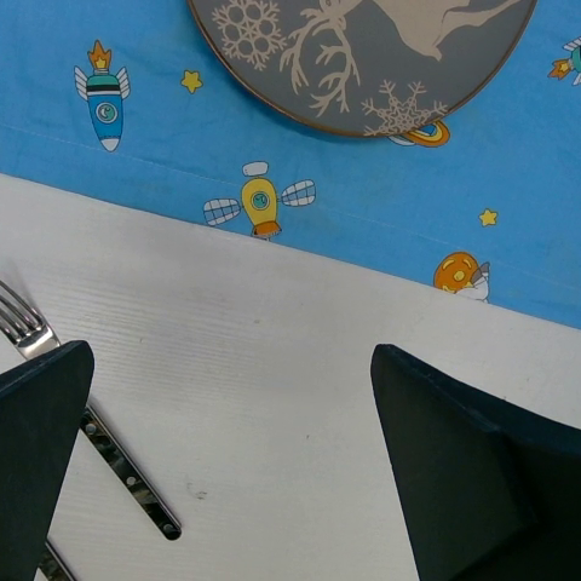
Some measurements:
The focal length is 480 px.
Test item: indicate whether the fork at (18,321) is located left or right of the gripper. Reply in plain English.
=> From the hand's current position, the fork at (18,321) is to the left.
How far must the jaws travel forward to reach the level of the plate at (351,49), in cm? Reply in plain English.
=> The plate at (351,49) lies ahead of the gripper tips, along the gripper axis, by 20.4 cm.
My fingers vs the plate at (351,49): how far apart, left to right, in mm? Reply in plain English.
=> Relative to the jaws, the side-to-side position of the plate at (351,49) is 64 mm to the right.
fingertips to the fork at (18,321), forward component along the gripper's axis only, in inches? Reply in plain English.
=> In the pointing direction, the distance still to close between the jaws and the fork at (18,321) is 3.5 in.
